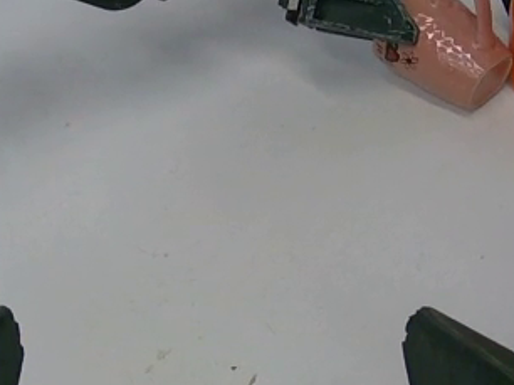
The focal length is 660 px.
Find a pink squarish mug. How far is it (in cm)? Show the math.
Location: (461, 63)
Edge pixels: (405, 4), (511, 63)
Apparent size = sqrt((511 - 405)^2 + (63 - 4)^2) = 121 px
Real size: about 8.9 cm
Distance from the camera = focal length * real size / apparent size = 660 * 8.9 / 121 = 48.5 cm
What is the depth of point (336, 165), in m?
0.502
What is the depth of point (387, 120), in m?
0.512
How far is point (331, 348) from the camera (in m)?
0.424
